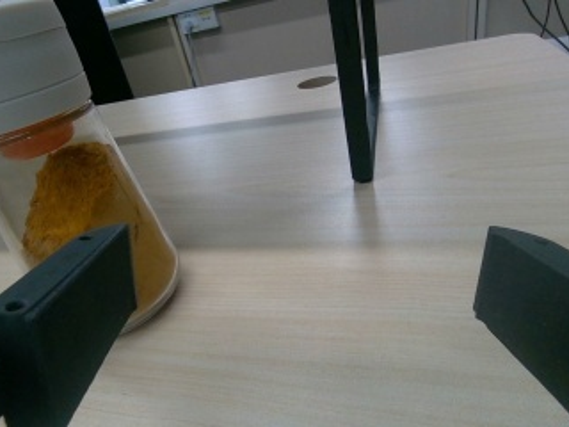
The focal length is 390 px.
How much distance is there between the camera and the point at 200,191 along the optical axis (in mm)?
245

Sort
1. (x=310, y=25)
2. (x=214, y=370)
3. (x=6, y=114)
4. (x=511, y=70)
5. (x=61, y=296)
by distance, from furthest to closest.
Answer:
(x=310, y=25)
(x=511, y=70)
(x=214, y=370)
(x=6, y=114)
(x=61, y=296)

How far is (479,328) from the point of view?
12.2 cm

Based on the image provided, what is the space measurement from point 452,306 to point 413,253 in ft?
0.10

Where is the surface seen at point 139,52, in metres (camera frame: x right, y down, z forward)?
(-0.692, -0.768, 1.813)

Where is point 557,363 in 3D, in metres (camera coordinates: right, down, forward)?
(0.048, 0.026, 0.069)

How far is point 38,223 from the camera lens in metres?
0.11

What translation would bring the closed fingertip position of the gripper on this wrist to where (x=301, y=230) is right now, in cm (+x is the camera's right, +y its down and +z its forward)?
(0.4, 0.1, 7.3)

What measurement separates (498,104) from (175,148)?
0.25 meters

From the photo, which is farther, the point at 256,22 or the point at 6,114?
the point at 256,22

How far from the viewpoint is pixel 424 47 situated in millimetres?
1468

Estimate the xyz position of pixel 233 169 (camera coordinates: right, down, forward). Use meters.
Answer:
(-0.035, -0.030, 0.264)

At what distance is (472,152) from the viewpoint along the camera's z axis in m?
0.22

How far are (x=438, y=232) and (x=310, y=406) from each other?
0.09 meters

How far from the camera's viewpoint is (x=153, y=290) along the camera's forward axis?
14.5 cm

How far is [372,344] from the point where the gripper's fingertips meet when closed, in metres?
0.04

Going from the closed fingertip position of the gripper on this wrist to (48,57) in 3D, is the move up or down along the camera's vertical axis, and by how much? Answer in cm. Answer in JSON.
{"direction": "up", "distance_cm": 4.9}

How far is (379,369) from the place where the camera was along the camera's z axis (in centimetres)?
11.6

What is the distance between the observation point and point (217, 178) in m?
0.26

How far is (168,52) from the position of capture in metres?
1.78

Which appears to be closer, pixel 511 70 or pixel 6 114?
pixel 6 114

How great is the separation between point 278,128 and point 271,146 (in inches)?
1.43

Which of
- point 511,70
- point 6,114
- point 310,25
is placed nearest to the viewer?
point 6,114

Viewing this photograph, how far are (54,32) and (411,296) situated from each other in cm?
13.9

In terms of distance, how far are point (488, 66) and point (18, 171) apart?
14.61 inches

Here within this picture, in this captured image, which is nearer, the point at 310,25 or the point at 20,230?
the point at 20,230

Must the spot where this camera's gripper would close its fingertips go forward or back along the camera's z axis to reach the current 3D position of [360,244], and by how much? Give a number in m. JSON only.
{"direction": "forward", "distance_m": 0.056}
